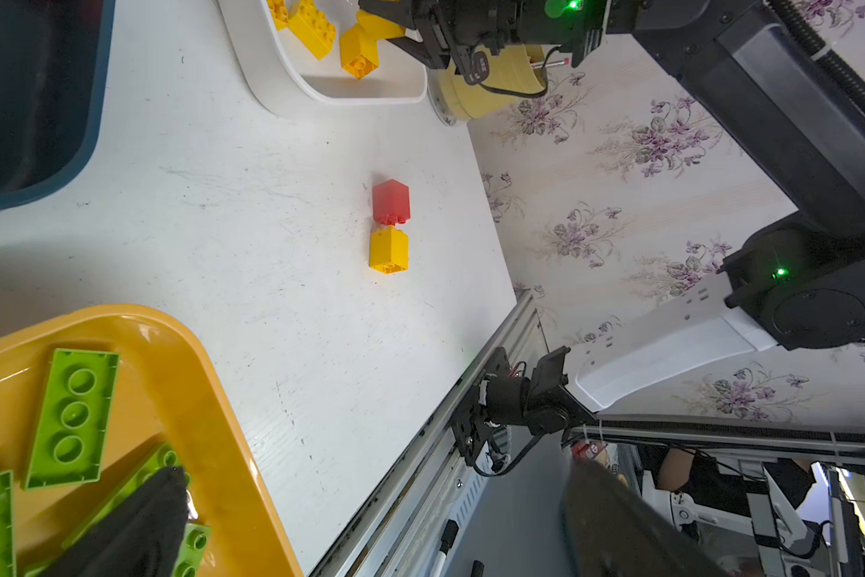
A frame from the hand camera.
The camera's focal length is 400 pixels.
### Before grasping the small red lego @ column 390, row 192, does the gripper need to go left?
Nope

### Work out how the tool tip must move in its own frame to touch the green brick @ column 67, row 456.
Left: 16.5cm, down: 9.3cm, forward: 8.4cm

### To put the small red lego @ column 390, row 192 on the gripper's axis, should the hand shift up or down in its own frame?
Down

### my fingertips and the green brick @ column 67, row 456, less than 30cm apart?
Yep

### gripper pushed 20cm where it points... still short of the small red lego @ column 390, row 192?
Yep

